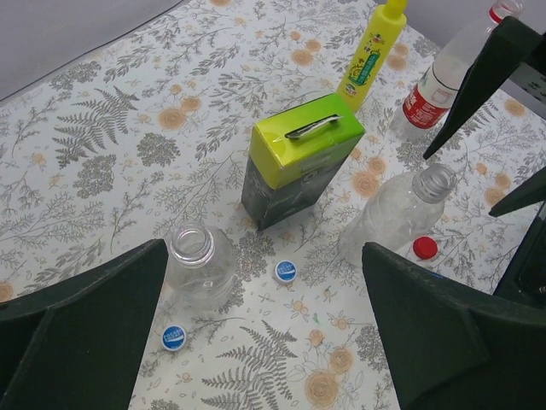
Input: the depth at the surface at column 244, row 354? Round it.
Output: 40 centimeters
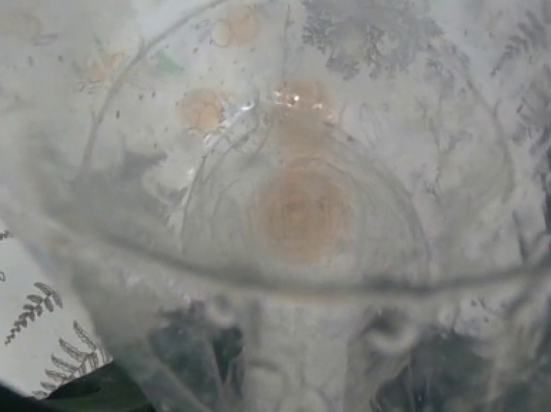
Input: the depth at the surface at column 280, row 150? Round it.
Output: 24 centimeters
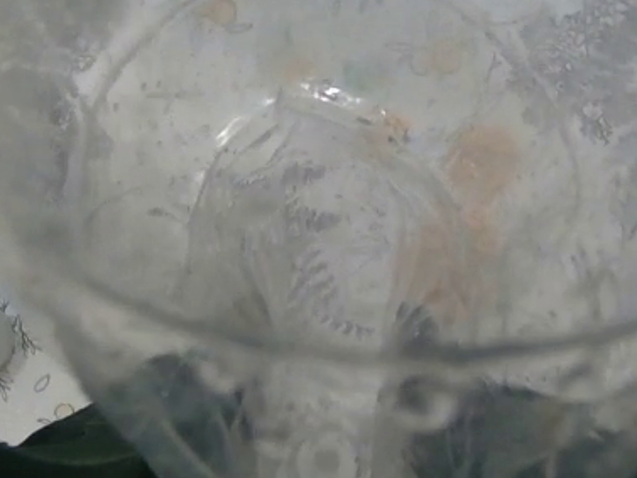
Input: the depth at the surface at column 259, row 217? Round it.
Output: 25 centimeters
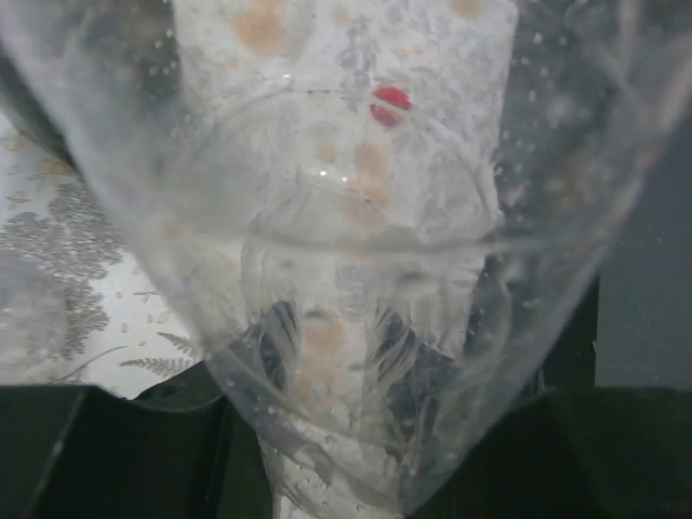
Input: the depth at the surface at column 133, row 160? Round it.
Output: 29 centimeters
